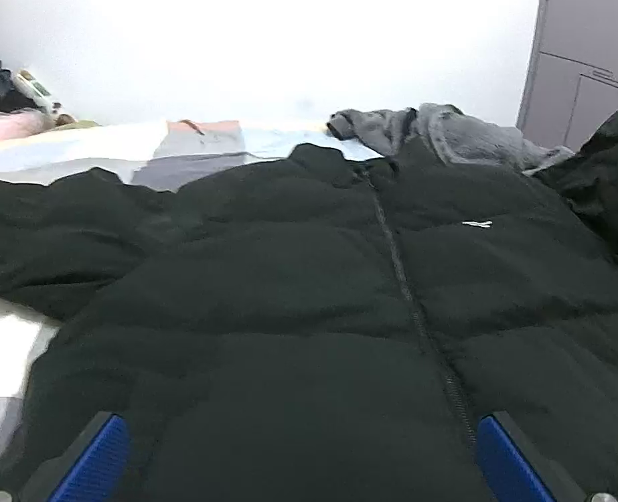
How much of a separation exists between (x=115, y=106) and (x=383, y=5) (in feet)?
4.13

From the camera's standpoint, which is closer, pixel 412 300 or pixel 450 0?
pixel 412 300

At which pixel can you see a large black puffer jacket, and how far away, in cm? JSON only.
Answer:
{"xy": [292, 324], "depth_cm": 27.7}

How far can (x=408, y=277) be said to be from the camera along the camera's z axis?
348 mm

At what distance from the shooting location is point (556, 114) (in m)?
1.62

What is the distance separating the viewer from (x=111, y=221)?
1.161ft

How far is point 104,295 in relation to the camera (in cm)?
29.2

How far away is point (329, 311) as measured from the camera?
292 mm

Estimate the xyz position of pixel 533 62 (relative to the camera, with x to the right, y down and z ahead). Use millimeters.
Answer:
(1136, -996, 1722)

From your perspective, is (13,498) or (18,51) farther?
(18,51)

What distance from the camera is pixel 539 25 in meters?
1.62

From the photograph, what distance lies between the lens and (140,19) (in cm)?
144.3

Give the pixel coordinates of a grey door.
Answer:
[607, 3]

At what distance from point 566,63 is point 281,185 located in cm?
179.1

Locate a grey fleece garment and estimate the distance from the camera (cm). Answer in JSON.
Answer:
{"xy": [440, 130], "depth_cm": 66.5}

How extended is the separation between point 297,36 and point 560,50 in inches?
48.27

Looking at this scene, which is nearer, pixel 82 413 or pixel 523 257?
pixel 82 413

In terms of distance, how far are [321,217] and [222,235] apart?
4.20 inches

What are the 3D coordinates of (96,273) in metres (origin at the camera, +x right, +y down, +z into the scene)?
(-0.178, 0.015, 0.311)

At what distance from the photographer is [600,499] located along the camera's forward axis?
0.191 feet
